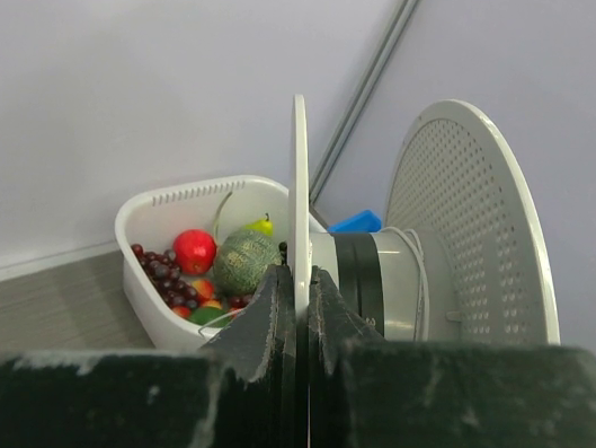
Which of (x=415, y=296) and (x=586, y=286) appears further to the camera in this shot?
(x=586, y=286)

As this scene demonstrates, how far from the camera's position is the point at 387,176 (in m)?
0.97

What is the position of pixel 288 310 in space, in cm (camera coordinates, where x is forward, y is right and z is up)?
(10.6, -0.2, -2.1)

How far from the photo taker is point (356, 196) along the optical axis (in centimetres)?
105.1

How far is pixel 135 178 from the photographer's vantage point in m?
0.75

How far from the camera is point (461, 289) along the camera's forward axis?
157mm

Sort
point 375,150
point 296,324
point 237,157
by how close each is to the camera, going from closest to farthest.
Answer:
point 296,324, point 237,157, point 375,150

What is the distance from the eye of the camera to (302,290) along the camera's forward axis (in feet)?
0.37

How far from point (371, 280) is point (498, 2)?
76.6cm

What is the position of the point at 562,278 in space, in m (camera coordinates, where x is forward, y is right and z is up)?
(0.753, 0.461, -0.094)

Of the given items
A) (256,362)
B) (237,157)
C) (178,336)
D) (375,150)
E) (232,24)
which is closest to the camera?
(256,362)

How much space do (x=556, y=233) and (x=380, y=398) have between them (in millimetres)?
839

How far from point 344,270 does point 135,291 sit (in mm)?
554

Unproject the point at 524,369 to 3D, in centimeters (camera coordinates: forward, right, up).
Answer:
(3.3, 1.7, -1.1)

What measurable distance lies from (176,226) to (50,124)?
256 mm

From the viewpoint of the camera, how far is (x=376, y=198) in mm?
1007

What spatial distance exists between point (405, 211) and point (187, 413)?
0.20 metres

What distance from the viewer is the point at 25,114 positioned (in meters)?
0.56

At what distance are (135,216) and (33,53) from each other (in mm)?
259

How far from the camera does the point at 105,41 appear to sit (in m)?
0.56

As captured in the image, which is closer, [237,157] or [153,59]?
[153,59]

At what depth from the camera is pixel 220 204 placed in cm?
81.5

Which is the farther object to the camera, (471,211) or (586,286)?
(586,286)
